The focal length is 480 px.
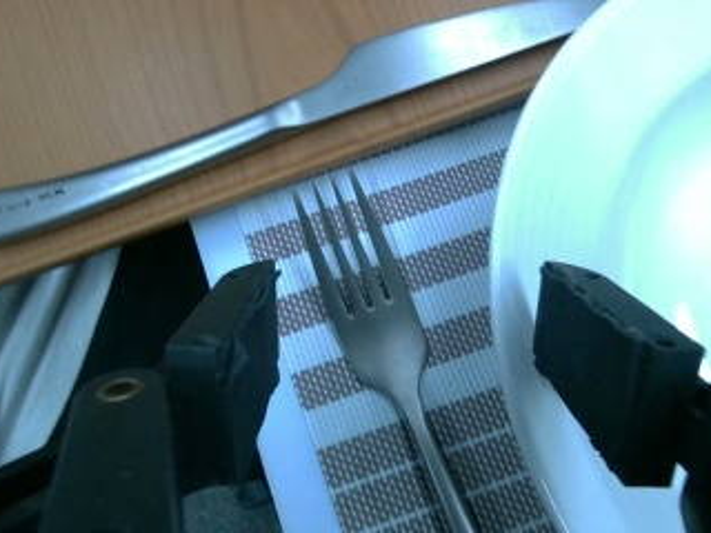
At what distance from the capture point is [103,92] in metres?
0.162

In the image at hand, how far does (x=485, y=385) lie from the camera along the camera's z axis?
0.459 ft

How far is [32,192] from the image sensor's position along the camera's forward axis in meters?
0.150

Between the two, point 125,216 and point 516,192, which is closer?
point 516,192

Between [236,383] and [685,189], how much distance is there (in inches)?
5.54

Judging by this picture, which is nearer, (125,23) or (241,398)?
(241,398)

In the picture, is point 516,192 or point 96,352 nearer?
point 516,192

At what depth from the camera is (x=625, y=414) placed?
7.0 centimetres

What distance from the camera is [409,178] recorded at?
15.4 centimetres

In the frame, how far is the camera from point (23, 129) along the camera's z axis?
0.530 ft

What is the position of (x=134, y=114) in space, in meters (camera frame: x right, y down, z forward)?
(-0.073, -0.050, 0.160)

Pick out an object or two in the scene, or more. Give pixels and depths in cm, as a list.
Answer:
- fork (374, 323): 14.3 cm
- matching knife (263, 118): 15.1 cm

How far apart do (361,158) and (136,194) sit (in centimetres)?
7.1

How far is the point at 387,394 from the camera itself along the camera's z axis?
13.9cm

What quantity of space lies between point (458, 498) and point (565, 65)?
0.119m

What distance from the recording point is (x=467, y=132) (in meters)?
0.157

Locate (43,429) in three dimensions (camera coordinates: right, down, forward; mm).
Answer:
(-147, 77, 230)
